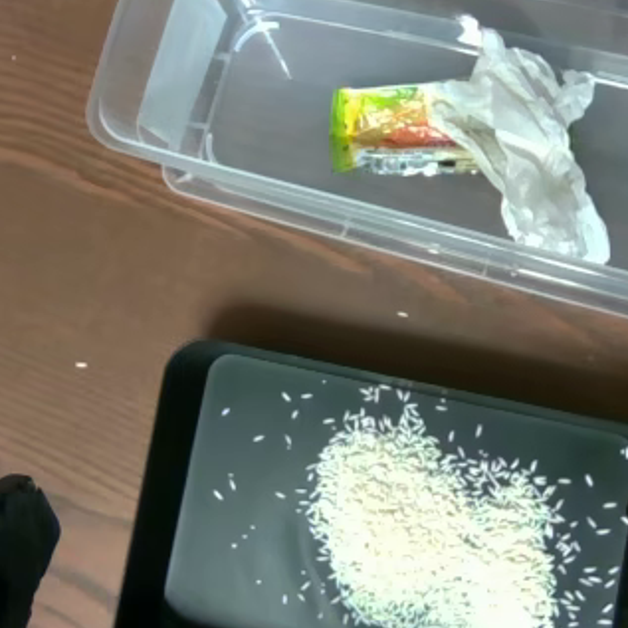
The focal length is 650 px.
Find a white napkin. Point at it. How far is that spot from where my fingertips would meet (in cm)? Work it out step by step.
Where the fingertips would meet: pixel (327, 507), depth ≈ 9.5 cm
White napkin: pixel (508, 111), depth ≈ 31.9 cm
Ahead = object depth - fingertip depth = 31.9 - 9.5 = 22.4 cm
Right of the fingertips ≈ 8.8 cm
Down from the fingertips ≈ -11.7 cm
Total distance = sqrt(ahead^2 + right^2 + down^2) = sqrt(22.4^2 + 8.8^2 + (-11.7)^2) = 26.8 cm
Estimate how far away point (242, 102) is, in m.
0.402
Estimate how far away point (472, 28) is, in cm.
35.7
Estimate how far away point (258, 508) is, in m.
0.377
